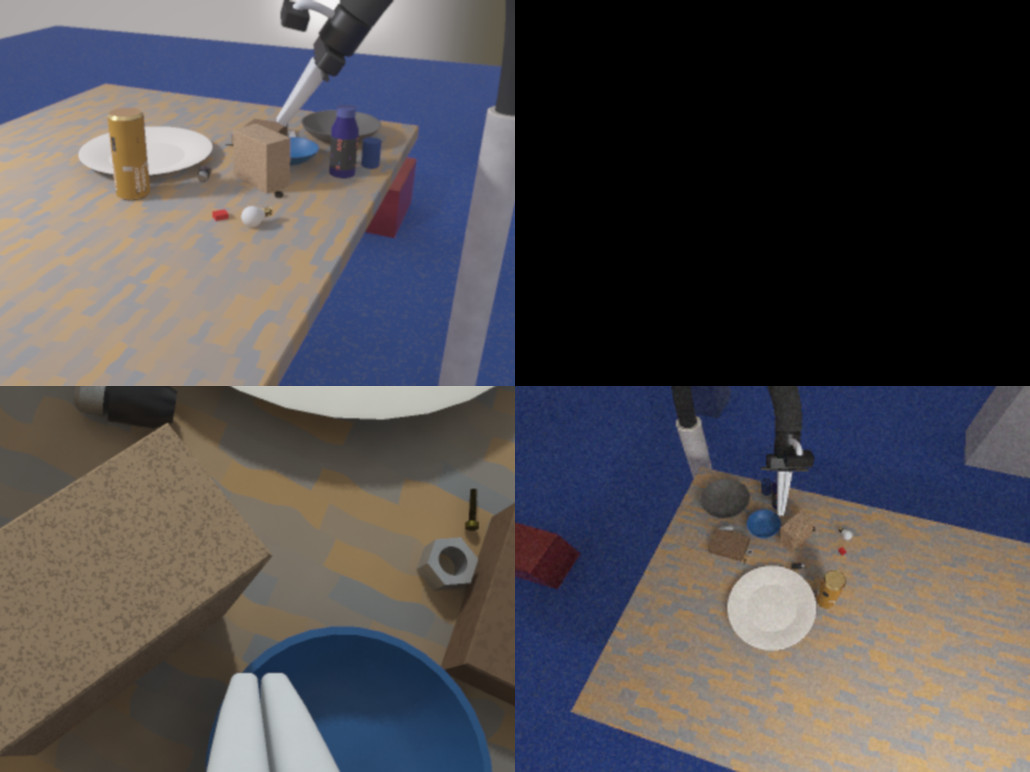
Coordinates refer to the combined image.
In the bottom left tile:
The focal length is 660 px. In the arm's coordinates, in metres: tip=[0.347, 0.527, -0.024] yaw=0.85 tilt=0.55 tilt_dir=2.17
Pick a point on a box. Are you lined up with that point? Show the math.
Box: at (84, 592)
Going straight down, the gripper lands at: (220, 715)
Error right in the image ~ -0.045 m
Error up in the image ~ 0.027 m
Image right, in the arm's axes = (cos(yaw), sin(yaw)) = (cos(0.85), sin(0.85)) = (0.660, 0.751)
Image up, in the arm's axes = (-sin(yaw), cos(yaw)) = (-0.751, 0.660)
Move = error right * image right + error up * image up = -0.045 * (0.660, 0.751) + 0.027 * (-0.751, 0.660) = (-0.050, -0.016) m
Target = tip + move = (0.347, 0.527) + (-0.050, -0.016) = (0.297, 0.511) m
Distance to move = sqrt((-0.050)**2 + (-0.016)**2) = 0.052 m
Lined up (within 0.02 m)? 0.052 >= 0.02, so no
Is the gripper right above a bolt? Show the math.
Bolt: at (472, 521)
Going straight down, the gripper lands at: (220, 715)
Error right in the image ~ 0.110 m
Error up in the image ~ 0.084 m
Image right, in the arm's axes = (cos(yaw), sin(yaw)) = (cos(0.85), sin(0.85)) = (0.660, 0.751)
Image up, in the arm's axes = (-sin(yaw), cos(yaw)) = (-0.751, 0.660)
Move = error right * image right + error up * image up = 0.110 * (0.660, 0.751) + 0.084 * (-0.751, 0.660) = (0.010, 0.138) m
Target = tip + move = (0.347, 0.527) + (0.010, 0.138) = (0.357, 0.665) m
Distance to move = sqrt(0.010**2 + 0.138**2) = 0.138 m
Lined up (within 0.02 m)? 0.138 >= 0.02, so no
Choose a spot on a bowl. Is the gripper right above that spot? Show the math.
Bowl: at (394, 748)
Going straight down, the gripper lands at: (220, 715)
Error right in the image ~ 0.070 m
Error up in the image ~ -0.010 m
Image right, in the arm's axes = (cos(yaw), sin(yaw)) = (cos(0.85), sin(0.85)) = (0.660, 0.751)
Image up, in the arm's axes = (-sin(yaw), cos(yaw)) = (-0.751, 0.660)
Move = error right * image right + error up * image up = 0.070 * (0.660, 0.751) + (-0.010) * (-0.751, 0.660) = (0.054, 0.046) m
Target = tip + move = (0.347, 0.527) + (0.054, 0.046) = (0.401, 0.573) m
Distance to move = sqrt(0.054**2 + 0.046**2) = 0.071 m
Lined up (within 0.02 m)? 0.071 >= 0.02, so no
